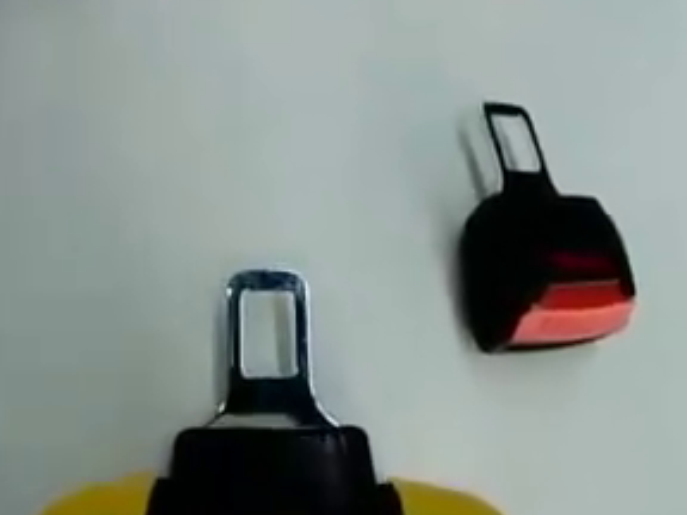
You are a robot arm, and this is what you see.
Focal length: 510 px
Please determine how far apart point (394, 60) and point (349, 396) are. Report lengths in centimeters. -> ~13.1cm
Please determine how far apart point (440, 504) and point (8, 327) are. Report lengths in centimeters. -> ~12.9cm
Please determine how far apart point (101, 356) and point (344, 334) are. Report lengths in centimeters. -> ~7.1cm
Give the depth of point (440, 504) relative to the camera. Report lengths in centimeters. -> ~9.5cm
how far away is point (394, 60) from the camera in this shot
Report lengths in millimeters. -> ~193mm
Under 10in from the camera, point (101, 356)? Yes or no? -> Yes
